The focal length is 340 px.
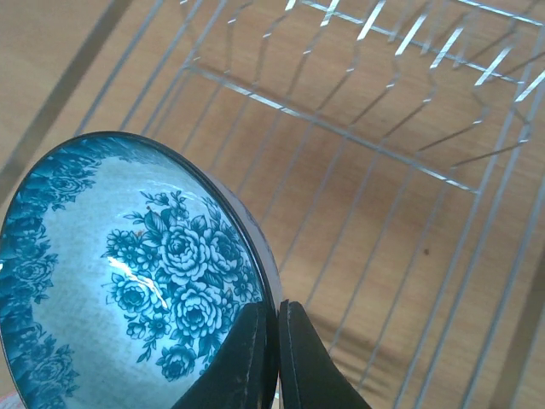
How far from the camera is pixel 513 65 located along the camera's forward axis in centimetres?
31.9

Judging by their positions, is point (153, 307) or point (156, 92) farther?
point (156, 92)

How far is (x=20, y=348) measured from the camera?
0.131m

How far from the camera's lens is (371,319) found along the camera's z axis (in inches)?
11.02

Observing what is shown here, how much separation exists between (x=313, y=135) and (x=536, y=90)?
0.214m

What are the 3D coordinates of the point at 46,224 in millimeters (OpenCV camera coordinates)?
(-93, 8, 136)

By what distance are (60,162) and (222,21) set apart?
285 mm

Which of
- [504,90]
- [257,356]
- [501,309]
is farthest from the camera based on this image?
[504,90]

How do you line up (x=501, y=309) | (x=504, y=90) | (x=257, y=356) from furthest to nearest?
(x=504, y=90) → (x=501, y=309) → (x=257, y=356)

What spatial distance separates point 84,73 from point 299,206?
0.260 m

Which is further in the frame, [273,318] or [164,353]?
[164,353]

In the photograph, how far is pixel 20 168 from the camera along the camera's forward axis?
0.321 meters

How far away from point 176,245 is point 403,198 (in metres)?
0.223

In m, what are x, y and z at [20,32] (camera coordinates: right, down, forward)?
(-0.271, -0.185, 0.353)

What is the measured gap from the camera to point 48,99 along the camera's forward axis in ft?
1.099

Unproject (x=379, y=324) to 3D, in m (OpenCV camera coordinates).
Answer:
(0.089, 0.100, 0.279)

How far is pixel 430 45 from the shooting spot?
327mm

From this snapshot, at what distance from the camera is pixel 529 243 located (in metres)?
0.287

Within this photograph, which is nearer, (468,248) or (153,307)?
(153,307)

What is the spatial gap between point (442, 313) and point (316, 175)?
0.515ft

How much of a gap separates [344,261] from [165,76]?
0.251 m

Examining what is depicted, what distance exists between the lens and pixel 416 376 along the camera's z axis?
0.270 meters

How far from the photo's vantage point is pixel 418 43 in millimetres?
329
